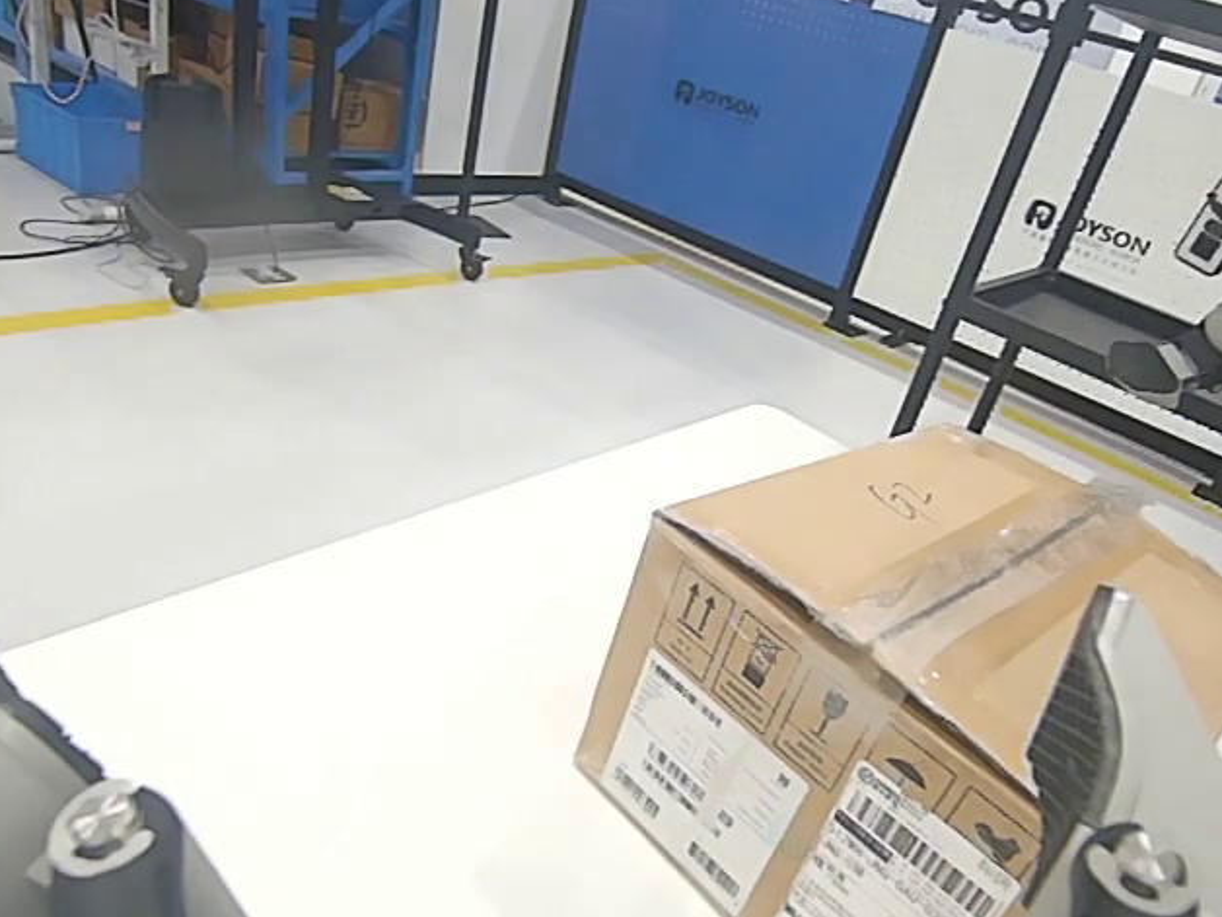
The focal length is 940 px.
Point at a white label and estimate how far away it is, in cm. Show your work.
Position in the image: (687, 770)
Edge pixels: (623, 718), (773, 851)
Size in pixels = √((773 - 623)² + (851 - 718)²) = 200 px
Actual size ≈ 9.8 cm
Depth = focal length · actual size / size in pixels = 940 · 9.8 / 200 = 46.1 cm
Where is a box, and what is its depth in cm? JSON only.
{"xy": [853, 633], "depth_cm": 37.4}
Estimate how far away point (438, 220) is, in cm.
308.7
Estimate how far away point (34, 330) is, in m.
2.046
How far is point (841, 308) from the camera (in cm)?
349.8
